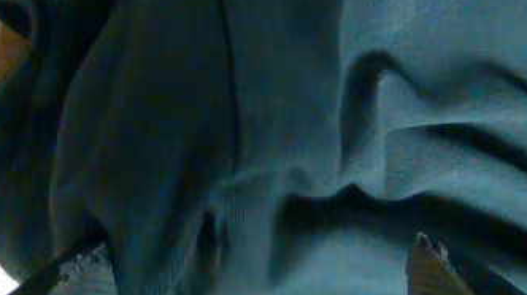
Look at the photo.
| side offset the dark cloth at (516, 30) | right: 10 cm |
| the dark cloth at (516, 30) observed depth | 20 cm |
